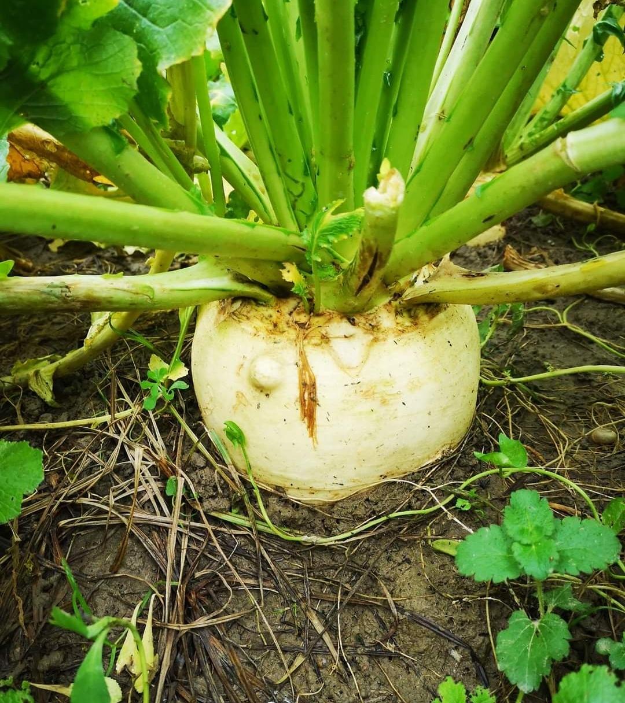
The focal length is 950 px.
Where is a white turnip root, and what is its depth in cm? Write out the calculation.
Location: (336, 391)
Edges: (195, 387), (475, 393)
Span in the image = sqrt((475 - 195)**2 + (393 - 387)**2) = 280 px
Real span ~ 14.4 cm
Distance from the camera = focal length * real span / span in the image = 950 * 14.4 / 280 = 48.9 cm
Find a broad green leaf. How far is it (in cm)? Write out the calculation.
Location: (531, 648)
Edges: (508, 679), (557, 615)
Span in the image = sqrt((557 - 508)**2 + (679 - 615)**2) = 81 px
Real span ~ 3.4 cm
Distance from the camera = focal length * real span / span in the image = 950 * 3.4 / 81 = 39.9 cm
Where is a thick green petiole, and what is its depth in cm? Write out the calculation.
Location: (209, 132)
Edges: (196, 56), (221, 217)
Span in the image = sqrt((221 - 196)**2 + (217 - 56)**2) = 163 px
Real span ~ 8.0 cm
Distance from the camera = focal length * real span / span in the image = 950 * 8.0 / 163 = 46.6 cm
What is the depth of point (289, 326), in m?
0.493
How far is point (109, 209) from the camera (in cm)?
39.1
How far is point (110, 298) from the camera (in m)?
0.444
